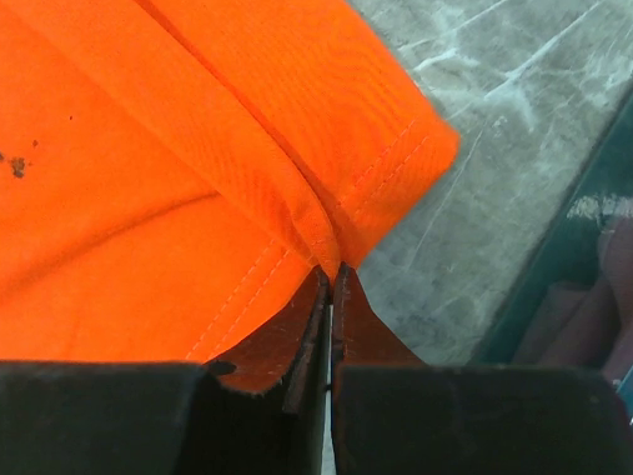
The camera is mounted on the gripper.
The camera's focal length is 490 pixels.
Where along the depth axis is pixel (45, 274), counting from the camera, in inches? 5.9 inches
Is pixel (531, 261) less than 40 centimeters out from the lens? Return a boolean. true
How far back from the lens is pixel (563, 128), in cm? 17.3 centimeters
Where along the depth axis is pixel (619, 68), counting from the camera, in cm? 17.0 centimeters
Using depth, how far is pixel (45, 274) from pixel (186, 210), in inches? 1.8 inches
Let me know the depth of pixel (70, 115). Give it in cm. 13.9 centimeters
